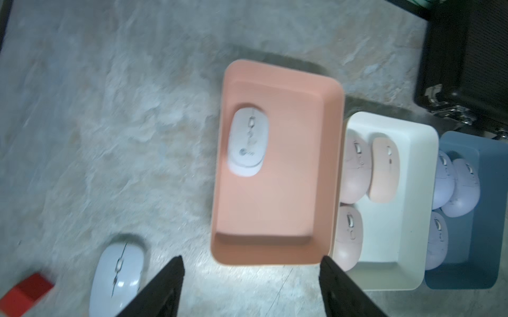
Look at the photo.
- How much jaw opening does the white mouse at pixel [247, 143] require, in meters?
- About 0.057m.
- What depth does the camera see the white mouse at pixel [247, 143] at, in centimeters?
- About 25.7cm.
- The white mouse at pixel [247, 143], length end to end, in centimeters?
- About 10.0cm.
